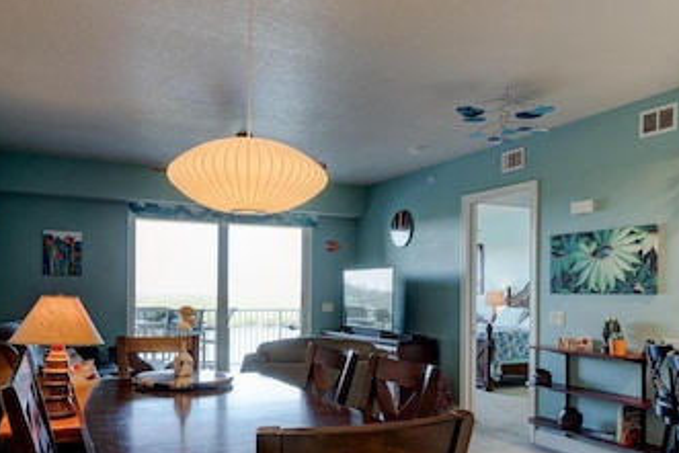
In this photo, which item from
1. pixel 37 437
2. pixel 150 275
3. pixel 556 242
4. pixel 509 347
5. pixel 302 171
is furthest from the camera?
pixel 509 347

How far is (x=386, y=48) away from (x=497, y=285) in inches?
267

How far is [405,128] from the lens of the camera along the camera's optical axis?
17.1ft

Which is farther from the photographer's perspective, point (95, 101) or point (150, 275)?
point (150, 275)

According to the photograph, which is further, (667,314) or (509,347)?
(509,347)

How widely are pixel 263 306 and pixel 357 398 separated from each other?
500 cm

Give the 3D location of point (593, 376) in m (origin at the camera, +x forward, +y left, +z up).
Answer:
(4.57, -1.94, -1.15)

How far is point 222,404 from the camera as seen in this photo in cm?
230

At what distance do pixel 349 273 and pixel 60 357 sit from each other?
460 centimetres

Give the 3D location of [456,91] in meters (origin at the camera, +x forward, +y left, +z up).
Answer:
(4.27, -0.80, 0.91)

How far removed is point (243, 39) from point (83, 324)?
1.75 metres

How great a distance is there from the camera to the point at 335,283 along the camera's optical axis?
803 centimetres

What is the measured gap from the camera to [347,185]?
792 cm

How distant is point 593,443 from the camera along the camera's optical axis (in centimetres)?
441

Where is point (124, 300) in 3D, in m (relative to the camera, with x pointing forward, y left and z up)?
(6.79, 2.42, -0.85)

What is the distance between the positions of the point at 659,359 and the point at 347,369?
176 centimetres

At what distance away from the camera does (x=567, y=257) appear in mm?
4861

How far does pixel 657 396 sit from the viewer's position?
3178 mm

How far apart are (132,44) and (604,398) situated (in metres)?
3.84

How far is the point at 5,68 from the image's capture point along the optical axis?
3907 millimetres

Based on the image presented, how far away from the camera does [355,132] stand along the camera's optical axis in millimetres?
5383

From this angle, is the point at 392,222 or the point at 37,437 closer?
the point at 37,437

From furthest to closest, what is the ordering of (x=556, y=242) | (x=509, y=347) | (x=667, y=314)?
(x=509, y=347) > (x=556, y=242) > (x=667, y=314)
